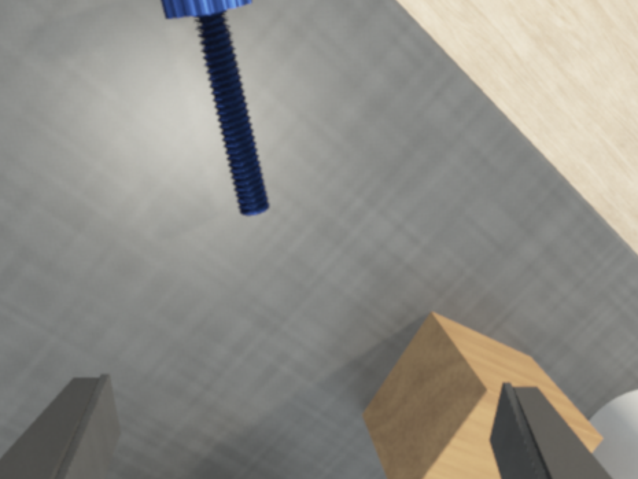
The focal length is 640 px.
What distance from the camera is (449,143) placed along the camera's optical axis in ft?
0.710

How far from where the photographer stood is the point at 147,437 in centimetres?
23.8

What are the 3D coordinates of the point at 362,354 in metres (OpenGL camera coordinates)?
(0.017, -0.044, -0.242)

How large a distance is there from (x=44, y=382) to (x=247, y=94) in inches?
4.82

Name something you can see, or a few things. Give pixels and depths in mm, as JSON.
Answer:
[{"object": "block", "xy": [453, 426], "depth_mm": 200}, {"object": "bolt", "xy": [224, 74], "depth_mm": 179}]

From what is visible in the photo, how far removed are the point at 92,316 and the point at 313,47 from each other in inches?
4.52

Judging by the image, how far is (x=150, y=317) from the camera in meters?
0.220

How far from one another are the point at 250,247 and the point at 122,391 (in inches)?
2.82

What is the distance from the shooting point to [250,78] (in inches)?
7.73

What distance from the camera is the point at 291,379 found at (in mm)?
240

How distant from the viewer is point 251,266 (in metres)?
0.220

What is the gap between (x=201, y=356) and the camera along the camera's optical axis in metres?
0.229

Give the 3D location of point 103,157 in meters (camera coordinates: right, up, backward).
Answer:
(-0.066, 0.025, -0.197)

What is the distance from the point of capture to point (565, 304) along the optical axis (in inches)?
9.87

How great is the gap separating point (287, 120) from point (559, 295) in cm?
12.8
